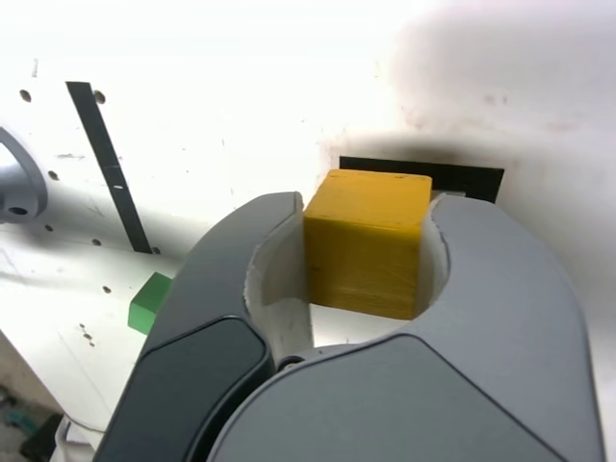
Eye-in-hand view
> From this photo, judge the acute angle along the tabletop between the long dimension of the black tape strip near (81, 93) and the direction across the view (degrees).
87
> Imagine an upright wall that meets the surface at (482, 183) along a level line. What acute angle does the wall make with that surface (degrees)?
90
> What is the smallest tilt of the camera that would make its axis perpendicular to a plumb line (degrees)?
51
